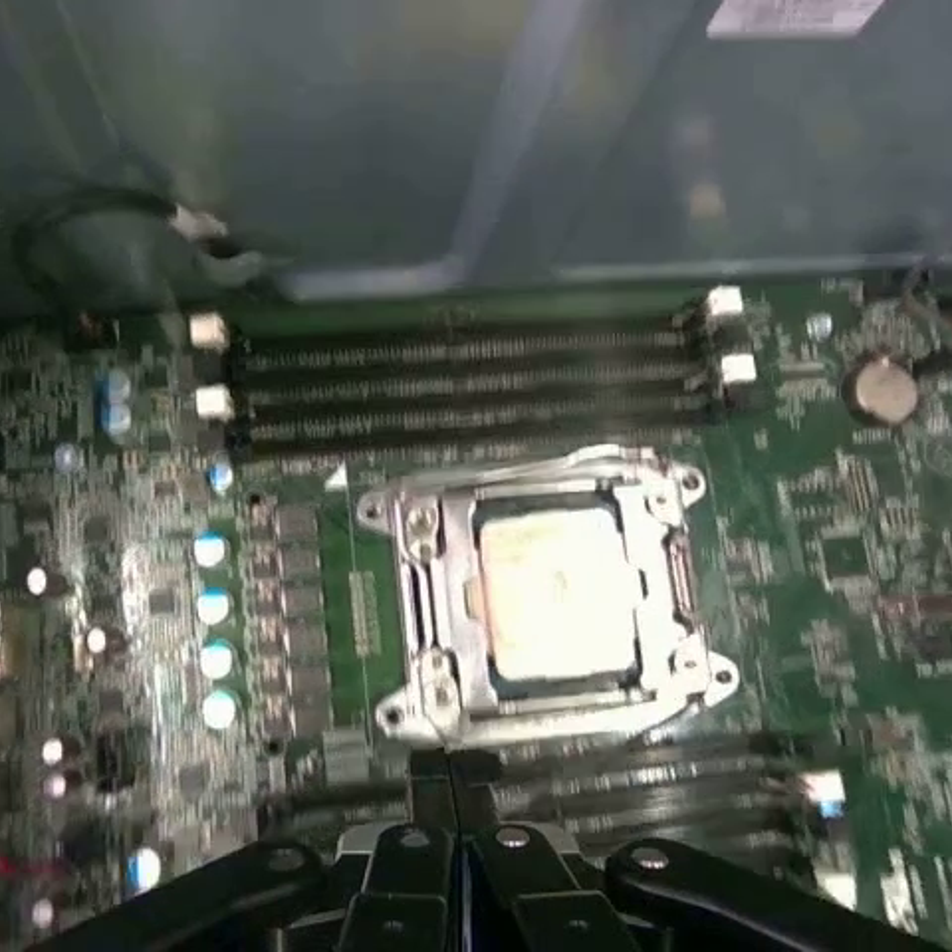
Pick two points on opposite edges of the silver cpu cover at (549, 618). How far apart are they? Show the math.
Real size ≈ 7.5 cm
Endpoints: (535, 462), (560, 736)
Apparent size = sqrt((560 - 535)^2 + (736 - 462)^2) = 275 px
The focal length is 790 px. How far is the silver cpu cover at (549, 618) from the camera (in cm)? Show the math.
Depth = focal length * real size / apparent size = 790 * 7.5 / 275 = 21.5 cm
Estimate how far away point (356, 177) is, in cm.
17.7
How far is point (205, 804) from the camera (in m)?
0.200
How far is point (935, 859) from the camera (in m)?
0.217
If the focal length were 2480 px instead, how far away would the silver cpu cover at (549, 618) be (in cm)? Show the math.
Depth = focal length * real size / apparent size = 2480 * 7.5 / 275 = 67.6 cm
